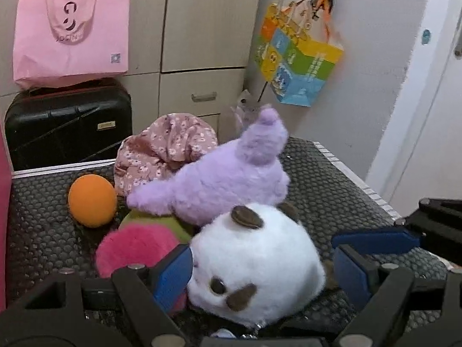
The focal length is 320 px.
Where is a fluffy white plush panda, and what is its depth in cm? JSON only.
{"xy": [256, 263], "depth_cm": 15.8}
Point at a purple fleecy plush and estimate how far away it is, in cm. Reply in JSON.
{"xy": [226, 177], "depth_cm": 17.8}
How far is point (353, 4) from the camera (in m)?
0.71
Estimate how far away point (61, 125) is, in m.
0.67
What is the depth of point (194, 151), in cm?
24.3
